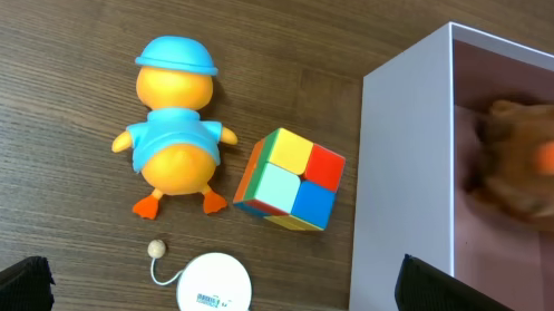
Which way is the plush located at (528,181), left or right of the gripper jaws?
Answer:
right
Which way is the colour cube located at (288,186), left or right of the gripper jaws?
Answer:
right
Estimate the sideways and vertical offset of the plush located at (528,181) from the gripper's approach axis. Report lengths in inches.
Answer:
8.7in right, 2.5in down
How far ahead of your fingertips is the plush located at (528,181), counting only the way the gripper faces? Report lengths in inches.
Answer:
~6.0in
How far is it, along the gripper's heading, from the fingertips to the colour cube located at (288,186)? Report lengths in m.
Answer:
~0.117m
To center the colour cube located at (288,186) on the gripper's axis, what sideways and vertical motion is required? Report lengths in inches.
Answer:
1.5in right, 1.8in down
